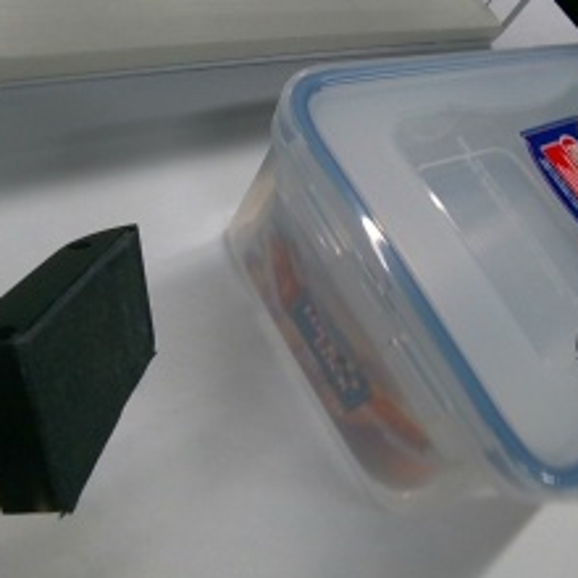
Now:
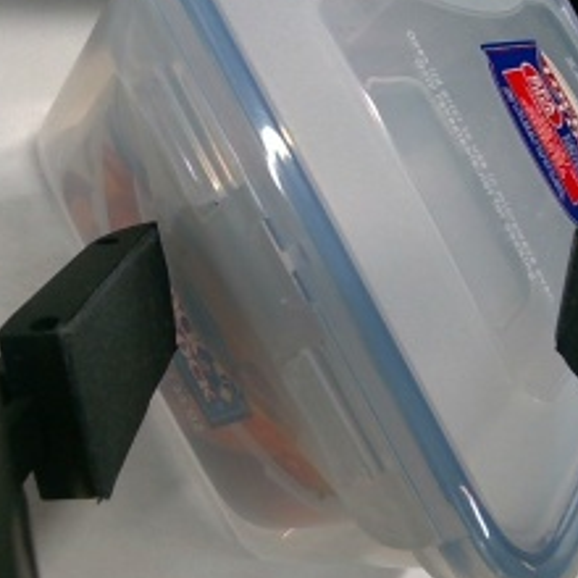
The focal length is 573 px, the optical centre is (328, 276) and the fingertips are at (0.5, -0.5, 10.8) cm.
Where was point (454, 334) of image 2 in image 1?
[498, 329]
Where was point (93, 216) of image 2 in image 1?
[265, 278]
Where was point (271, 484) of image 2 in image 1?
[390, 446]
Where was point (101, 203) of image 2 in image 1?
[270, 269]
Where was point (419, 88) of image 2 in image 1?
[468, 174]
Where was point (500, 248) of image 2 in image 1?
[537, 272]
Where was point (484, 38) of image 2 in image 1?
[525, 125]
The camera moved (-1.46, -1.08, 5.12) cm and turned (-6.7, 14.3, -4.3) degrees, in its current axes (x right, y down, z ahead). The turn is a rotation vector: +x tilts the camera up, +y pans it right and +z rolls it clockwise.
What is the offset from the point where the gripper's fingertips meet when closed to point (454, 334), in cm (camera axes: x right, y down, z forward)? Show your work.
Match in image 1: (498, 329)
Lens distortion: small
Without the rotation = (498, 329) rotated by (6.7, -14.3, 4.3) degrees = (348, 268)
Disparity in x = 348 - 454 = -106 px
Pixels from centre = 348 - 328 = 20 px
Depth = (focal length · move right - pixels from centre · move ahead) / disparity = (573 · (-1.46) - 20 · 5.12) / (-106) = (-836.58 - 102.4) / (-106) = -938.98 / (-106) = 8.9 cm
Right of the camera = (x - centre x) · depth / focal length = (454 - 328) · 8.9 / 573 = 2.0 cm
Down from the camera = (y - centre y) · depth / focal length = (334 - 276) · 8.9 / 573 = 0.9 cm
From the fingertips = (right, down, depth) - fingertips = (2.0, 0.9, 8.9) - (0.5, -0.5, 10.8) = (1.5, 1.4, -1.9) cm
If I closed now, would that point be between the fingertips? yes
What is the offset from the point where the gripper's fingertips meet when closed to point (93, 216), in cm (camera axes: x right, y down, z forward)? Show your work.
Match in image 1: (265, 278)
Lens distortion: small
Without the rotation = (265, 278) rotated by (6.7, -14.3, 4.3) degrees = (115, 198)
Disparity in x = 115 - 93 = 22 px
Pixels from centre = 115 - 328 = -213 px
Depth = (focal length · move right - pixels from centre · move ahead) / disparity = (573 · (-1.46) - (-213) · 5.12) / 22 = (-836.58 - (-1090.56)) / 22 = 253.98 / 22 = 11.5 cm
Right of the camera = (x - centre x) · depth / focal length = (93 - 328) · 11.5 / 573 = -4.7 cm
Down from the camera = (y - centre y) · depth / focal length = (216 - 276) · 11.5 / 573 = -1.2 cm
From the fingertips = (right, down, depth) - fingertips = (-4.7, -1.2, 11.5) - (0.5, -0.5, 10.8) = (-5.2, -0.7, 0.7) cm
If I closed now, would that point be between the fingertips? no
